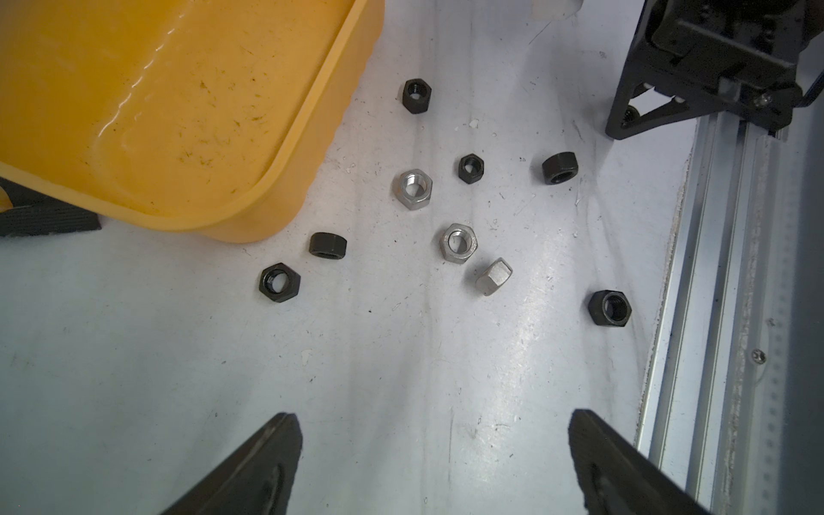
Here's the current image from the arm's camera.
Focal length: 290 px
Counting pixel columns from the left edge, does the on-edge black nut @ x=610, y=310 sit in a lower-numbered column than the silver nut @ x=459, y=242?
no
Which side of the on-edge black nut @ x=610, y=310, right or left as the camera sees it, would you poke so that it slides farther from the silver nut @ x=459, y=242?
left
